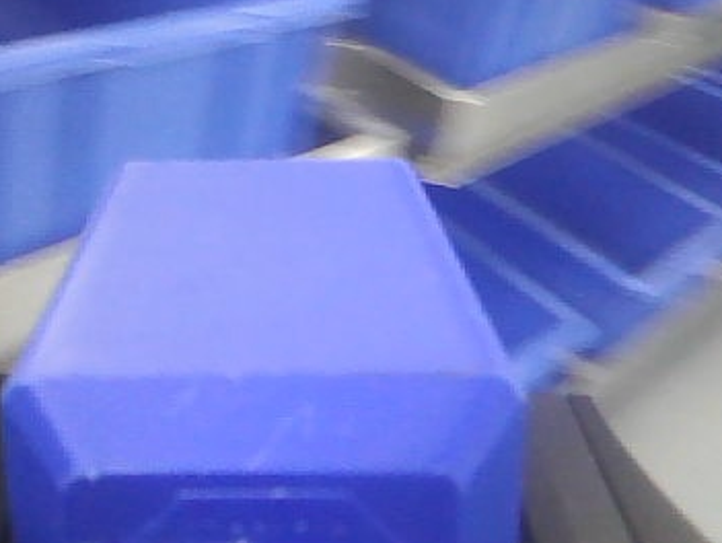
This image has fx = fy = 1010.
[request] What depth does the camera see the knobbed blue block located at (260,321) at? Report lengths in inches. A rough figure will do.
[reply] 4 in
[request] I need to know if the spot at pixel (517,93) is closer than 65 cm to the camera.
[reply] Nope
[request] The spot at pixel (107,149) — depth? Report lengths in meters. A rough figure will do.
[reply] 0.67 m
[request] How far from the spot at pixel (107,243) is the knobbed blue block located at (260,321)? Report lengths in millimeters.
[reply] 24 mm
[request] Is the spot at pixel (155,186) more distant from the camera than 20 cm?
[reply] Nope
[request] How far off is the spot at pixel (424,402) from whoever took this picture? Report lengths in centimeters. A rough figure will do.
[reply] 9 cm
